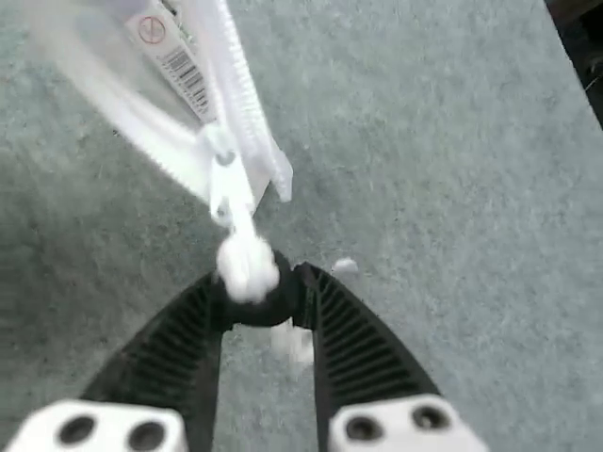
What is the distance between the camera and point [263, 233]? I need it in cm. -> Roughly 29.3 cm.
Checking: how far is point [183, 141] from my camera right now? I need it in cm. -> It's 13.0 cm away.
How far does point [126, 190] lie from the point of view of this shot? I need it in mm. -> I'd say 266 mm.
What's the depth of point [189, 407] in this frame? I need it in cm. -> Maybe 8.2 cm.
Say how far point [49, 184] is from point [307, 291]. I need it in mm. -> That's roughly 200 mm.
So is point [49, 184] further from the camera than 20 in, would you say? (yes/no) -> no
